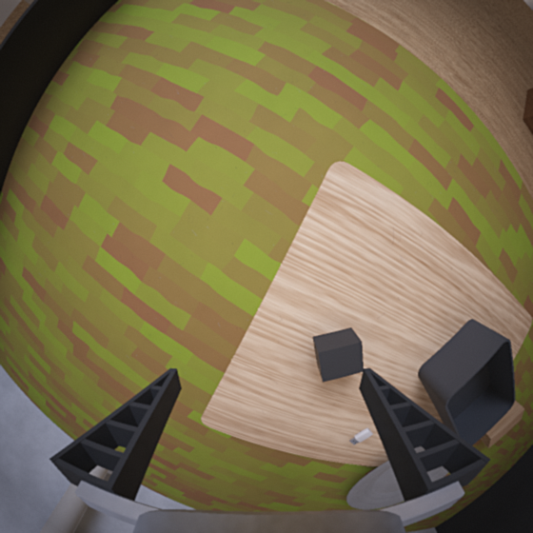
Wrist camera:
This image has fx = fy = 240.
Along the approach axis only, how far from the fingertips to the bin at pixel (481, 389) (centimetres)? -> 11.9
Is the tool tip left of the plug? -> yep
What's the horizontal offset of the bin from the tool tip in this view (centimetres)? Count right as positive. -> +34.5
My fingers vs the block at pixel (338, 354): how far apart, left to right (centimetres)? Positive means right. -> +6.2
